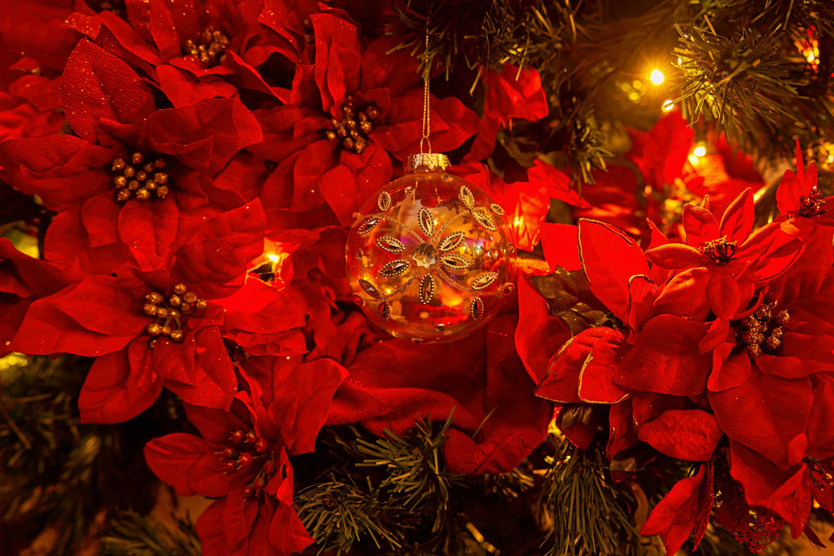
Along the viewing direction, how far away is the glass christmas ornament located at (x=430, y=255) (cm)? Depth: 32.4 cm.
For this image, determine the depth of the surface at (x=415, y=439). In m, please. Maybe 0.360 m.
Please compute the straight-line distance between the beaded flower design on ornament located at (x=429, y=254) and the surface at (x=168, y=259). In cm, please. About 13.3 cm, straight-line.
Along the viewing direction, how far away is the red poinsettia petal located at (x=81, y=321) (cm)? Maybe 32.6 cm.
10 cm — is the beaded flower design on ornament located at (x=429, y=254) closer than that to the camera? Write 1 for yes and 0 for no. 0
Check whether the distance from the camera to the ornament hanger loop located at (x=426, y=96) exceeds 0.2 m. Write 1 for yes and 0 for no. 1
